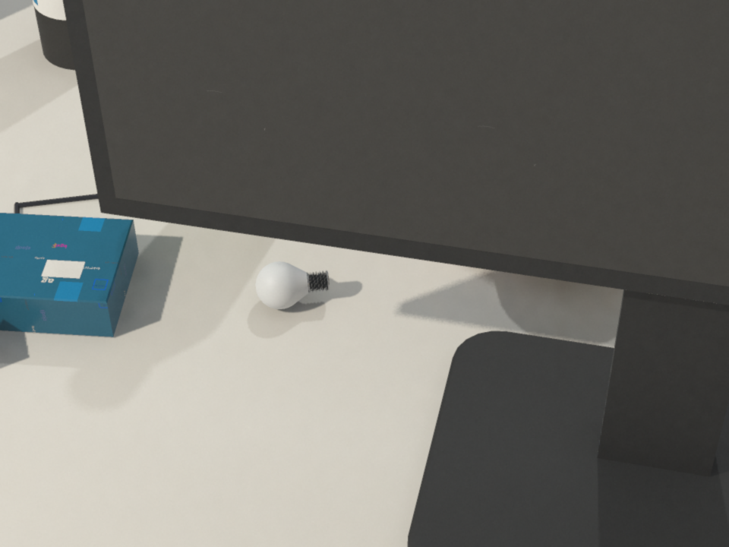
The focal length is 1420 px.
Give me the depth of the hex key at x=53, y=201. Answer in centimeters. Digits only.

86.2

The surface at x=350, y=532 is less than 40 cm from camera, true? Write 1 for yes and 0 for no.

0

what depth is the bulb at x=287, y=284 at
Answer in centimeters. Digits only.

77.9

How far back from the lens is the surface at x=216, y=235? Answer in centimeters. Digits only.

84.2

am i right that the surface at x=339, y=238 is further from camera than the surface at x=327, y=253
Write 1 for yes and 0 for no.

0

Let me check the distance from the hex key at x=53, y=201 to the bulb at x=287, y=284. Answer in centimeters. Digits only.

17.6

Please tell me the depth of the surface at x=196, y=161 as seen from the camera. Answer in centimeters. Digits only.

61.6

